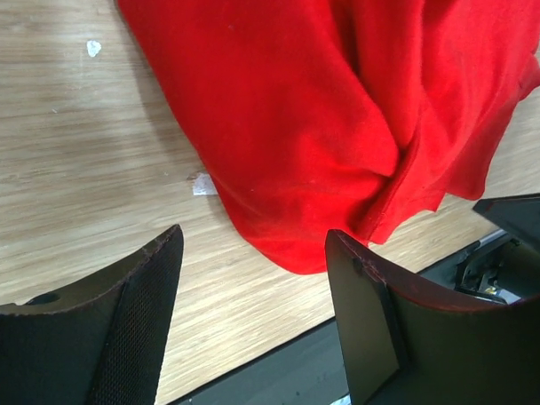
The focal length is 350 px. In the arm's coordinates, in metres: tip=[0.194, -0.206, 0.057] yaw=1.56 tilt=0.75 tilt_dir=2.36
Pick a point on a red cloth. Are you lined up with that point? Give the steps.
Red cloth: at (317, 112)
Going straight down, the gripper lands at: (208, 200)
Offset right in the picture: about 0.026 m
Offset up in the picture: about 0.050 m
Picture right, in the arm's axes = (cos(yaw), sin(yaw)) = (cos(1.56), sin(1.56)) = (0.011, 1.000)
Picture up, in the arm's axes = (-sin(yaw), cos(yaw)) = (-1.000, 0.011)
Move = offset right * picture right + offset up * picture up = 0.026 * (0.011, 1.000) + 0.050 * (-1.000, 0.011) = (-0.050, 0.027) m
Target = tip + move = (0.194, -0.206) + (-0.050, 0.027) = (0.144, -0.179) m
Length of the move = sqrt((-0.050)^2 + 0.027^2) = 0.057 m
Lined up (within 0.02 m)? 0.057 >= 0.02, so no
